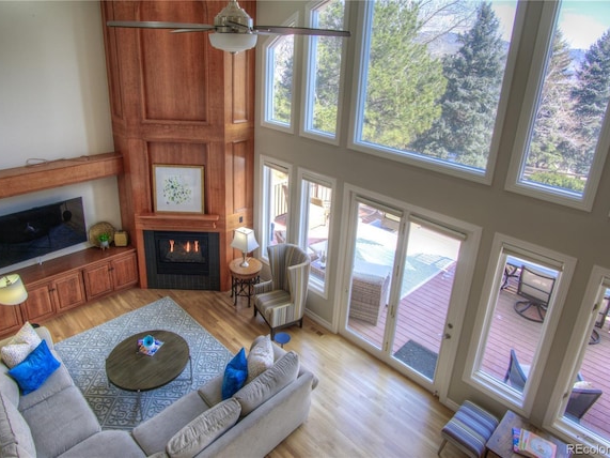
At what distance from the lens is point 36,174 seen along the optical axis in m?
5.78

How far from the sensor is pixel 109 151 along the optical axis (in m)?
6.84

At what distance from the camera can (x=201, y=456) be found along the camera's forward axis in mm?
3655

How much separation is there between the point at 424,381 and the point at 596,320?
2174 mm

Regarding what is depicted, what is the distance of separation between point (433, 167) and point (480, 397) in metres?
2.65

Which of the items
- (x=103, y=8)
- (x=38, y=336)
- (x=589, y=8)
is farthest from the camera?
(x=103, y=8)

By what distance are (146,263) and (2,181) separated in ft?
7.96

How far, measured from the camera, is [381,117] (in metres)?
5.33

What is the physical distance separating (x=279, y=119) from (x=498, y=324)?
160 inches

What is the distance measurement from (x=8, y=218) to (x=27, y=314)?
4.51 ft

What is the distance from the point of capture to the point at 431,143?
16.2 ft

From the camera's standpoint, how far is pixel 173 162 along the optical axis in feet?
22.1

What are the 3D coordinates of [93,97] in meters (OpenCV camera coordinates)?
(-3.14, -1.94, 6.46)

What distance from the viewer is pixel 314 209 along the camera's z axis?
645 centimetres

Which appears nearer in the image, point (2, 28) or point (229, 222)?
point (2, 28)

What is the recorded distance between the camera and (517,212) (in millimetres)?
4296

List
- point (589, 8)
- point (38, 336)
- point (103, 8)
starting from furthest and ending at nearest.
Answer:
point (103, 8) → point (38, 336) → point (589, 8)

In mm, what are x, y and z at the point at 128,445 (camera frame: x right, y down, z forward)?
(-1638, 2010, 4049)

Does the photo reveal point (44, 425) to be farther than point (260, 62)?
No

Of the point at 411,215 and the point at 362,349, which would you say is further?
the point at 362,349

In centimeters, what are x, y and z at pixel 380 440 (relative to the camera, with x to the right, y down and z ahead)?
(83, 231, 484)

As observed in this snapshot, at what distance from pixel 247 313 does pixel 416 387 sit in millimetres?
2728

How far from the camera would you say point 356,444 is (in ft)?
15.6
